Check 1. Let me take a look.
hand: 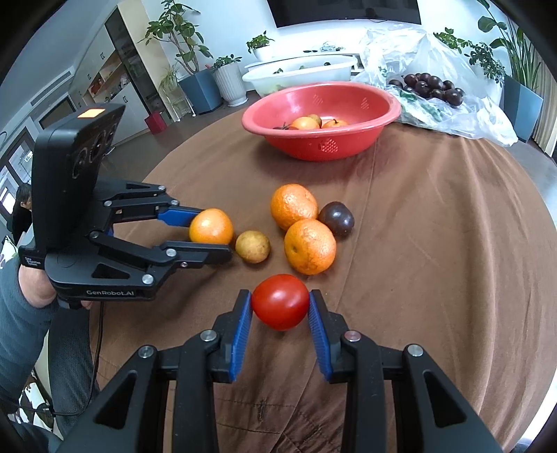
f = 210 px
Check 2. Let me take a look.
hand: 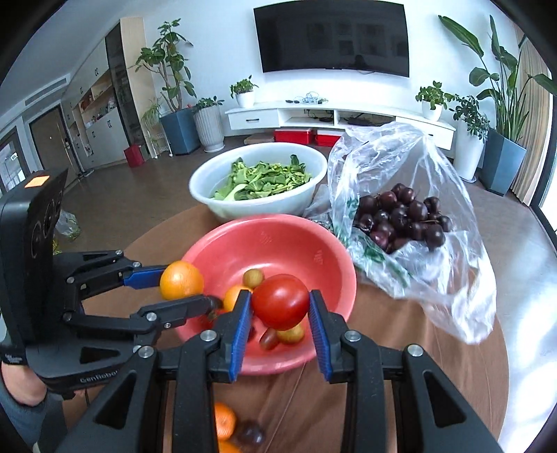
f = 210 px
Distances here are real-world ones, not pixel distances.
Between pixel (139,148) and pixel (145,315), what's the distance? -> about 317.8 cm
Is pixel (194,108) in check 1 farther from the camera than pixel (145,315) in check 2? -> yes
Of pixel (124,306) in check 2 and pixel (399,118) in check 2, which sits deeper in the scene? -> pixel (399,118) in check 2
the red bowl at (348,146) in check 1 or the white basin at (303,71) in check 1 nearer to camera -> the red bowl
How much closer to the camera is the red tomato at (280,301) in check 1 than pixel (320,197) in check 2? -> 19.0 cm
